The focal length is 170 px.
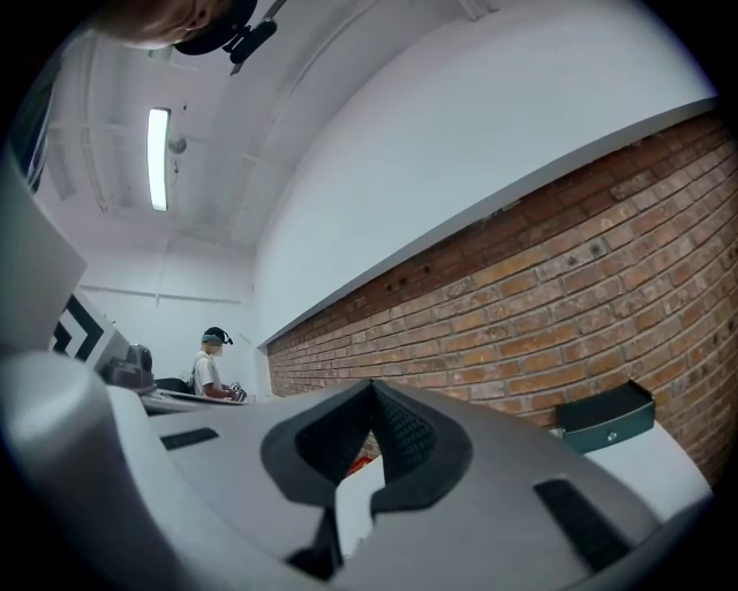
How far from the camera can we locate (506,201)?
405 mm

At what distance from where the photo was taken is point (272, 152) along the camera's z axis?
4.879 feet

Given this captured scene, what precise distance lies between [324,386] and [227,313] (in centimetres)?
228.8

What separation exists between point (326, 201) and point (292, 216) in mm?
675

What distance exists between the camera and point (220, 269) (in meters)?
2.430

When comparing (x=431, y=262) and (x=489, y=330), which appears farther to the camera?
(x=431, y=262)

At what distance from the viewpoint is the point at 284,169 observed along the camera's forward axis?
5.620ft

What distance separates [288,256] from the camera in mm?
1399

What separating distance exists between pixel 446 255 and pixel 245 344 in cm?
289.9

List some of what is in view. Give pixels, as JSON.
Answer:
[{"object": "dark box", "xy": [605, 419]}]

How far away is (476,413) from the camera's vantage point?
6.2 centimetres

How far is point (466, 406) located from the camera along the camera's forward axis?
0.069 metres

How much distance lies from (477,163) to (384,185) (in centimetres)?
38.2

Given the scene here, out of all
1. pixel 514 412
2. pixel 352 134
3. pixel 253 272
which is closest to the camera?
pixel 514 412

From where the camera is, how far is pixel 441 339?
59.4 cm

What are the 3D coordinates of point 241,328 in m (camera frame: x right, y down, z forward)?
(-2.012, 0.528, 2.331)

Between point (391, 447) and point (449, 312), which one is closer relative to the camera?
point (391, 447)

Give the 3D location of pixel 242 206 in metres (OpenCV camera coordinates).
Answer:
(-1.837, -1.273, 2.015)
